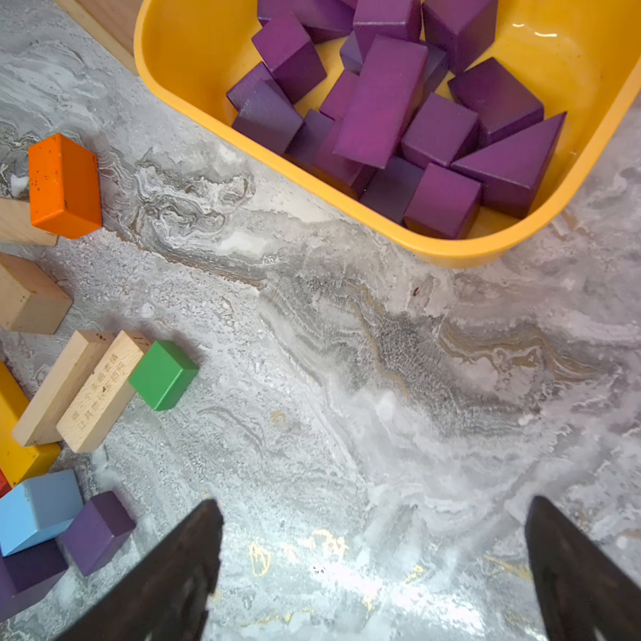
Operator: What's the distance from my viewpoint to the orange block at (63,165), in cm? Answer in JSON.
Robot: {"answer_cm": 25.2}
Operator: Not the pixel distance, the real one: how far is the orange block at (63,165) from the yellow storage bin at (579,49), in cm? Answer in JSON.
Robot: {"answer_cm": 33.5}
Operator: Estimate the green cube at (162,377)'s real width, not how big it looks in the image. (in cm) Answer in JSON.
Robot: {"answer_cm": 3.3}
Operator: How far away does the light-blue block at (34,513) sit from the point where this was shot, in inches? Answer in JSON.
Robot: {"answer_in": 8.4}
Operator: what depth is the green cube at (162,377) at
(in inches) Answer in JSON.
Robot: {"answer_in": 8.7}
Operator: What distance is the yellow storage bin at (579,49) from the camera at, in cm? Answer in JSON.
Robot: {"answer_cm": 19.6}
